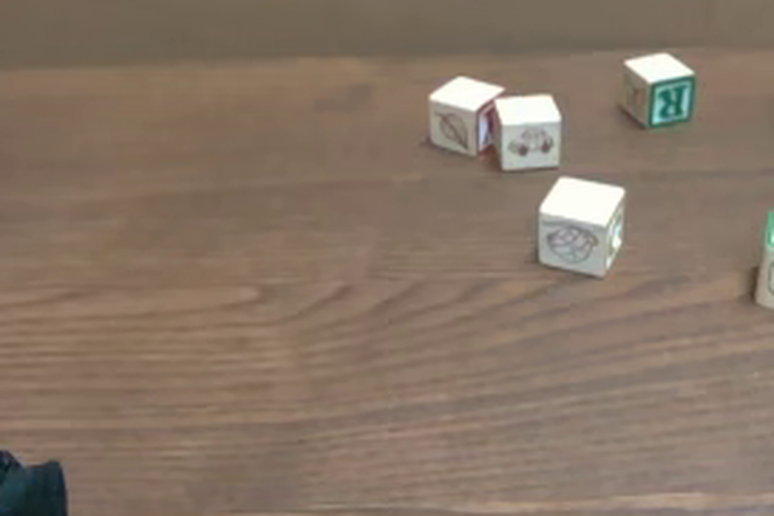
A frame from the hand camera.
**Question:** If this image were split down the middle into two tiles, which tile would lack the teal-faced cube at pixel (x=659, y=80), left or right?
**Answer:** left

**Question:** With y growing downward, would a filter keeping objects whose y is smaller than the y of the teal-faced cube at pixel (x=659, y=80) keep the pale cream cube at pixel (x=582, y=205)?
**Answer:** no

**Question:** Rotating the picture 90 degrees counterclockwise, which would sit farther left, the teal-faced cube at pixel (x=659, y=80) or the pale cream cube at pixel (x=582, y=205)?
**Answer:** the teal-faced cube

